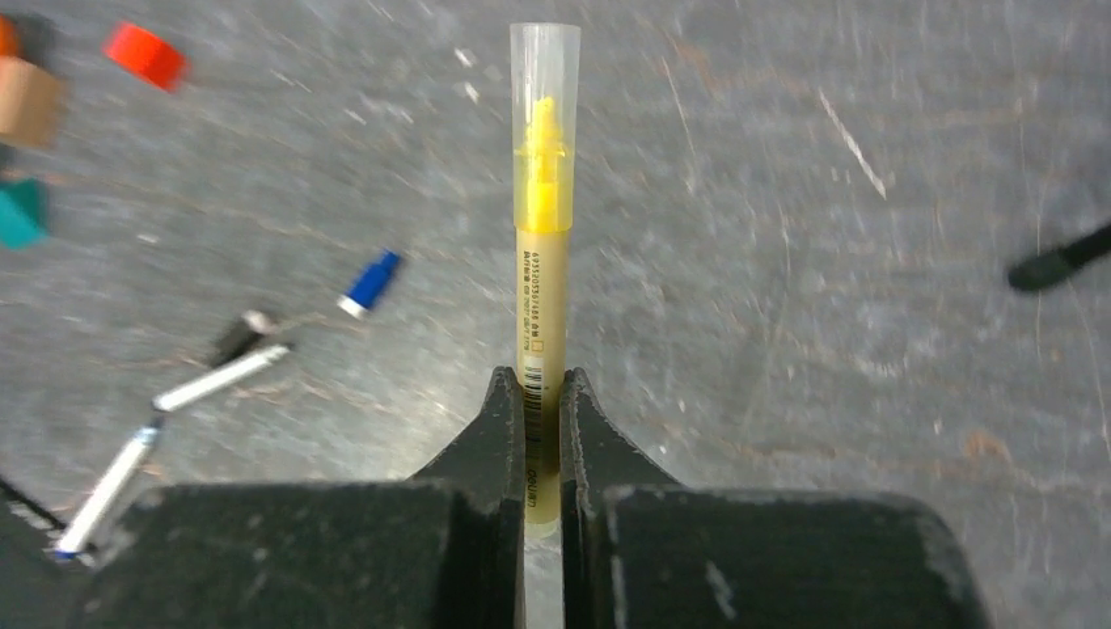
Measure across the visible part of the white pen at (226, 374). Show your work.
Physical size ≈ 8.3 cm
Endpoints: (154, 408), (291, 345)
Size in pixels = √((291 - 154)² + (408 - 345)²) = 151 px
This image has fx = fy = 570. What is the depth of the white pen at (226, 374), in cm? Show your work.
Distance = focal length · physical size / size in pixels = 570 · 8.3 / 151 = 31.3 cm
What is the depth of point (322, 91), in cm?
35.6
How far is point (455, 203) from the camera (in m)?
0.328
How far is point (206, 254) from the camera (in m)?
0.342
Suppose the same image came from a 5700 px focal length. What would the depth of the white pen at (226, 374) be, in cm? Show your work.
Distance = focal length · physical size / size in pixels = 5700 · 8.3 / 151 = 313.3 cm
